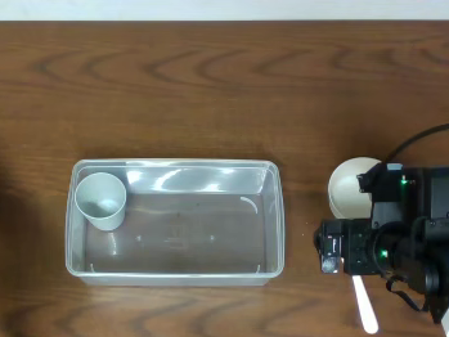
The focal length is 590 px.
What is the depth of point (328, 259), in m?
0.717
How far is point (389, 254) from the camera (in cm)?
64.8
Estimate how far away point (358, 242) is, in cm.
69.3
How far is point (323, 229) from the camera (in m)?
0.711
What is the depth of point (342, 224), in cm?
70.8
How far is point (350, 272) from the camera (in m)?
0.696
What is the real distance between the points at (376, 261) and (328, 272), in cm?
6.1
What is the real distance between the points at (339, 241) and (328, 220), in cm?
2.9
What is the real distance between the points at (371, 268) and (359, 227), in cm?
5.3
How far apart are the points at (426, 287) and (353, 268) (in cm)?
16.1
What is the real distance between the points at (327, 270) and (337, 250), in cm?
2.9
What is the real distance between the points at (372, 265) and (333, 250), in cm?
4.8
